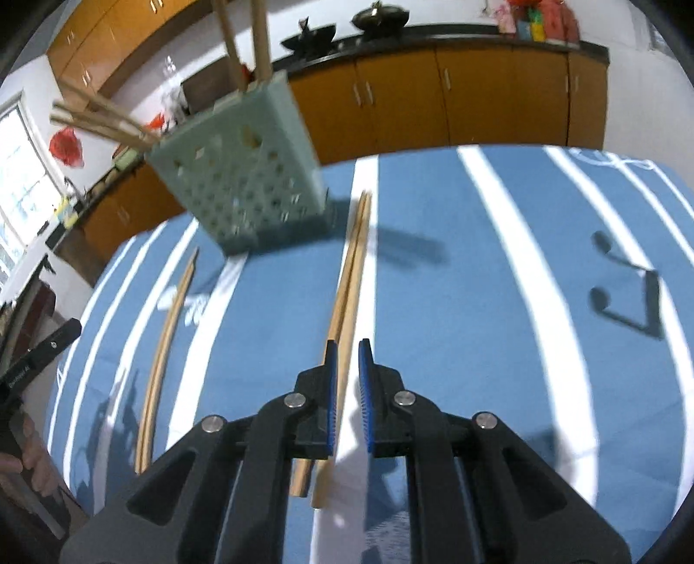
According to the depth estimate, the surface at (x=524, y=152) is 250 mm from the camera.
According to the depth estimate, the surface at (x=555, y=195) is 194 mm from the camera.
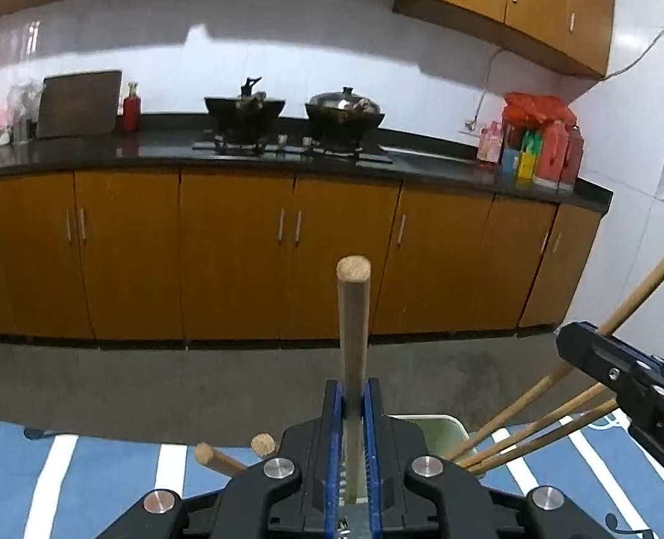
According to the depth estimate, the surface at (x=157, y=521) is 57 mm from the camera.
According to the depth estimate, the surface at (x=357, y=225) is 1376 mm from the camera.
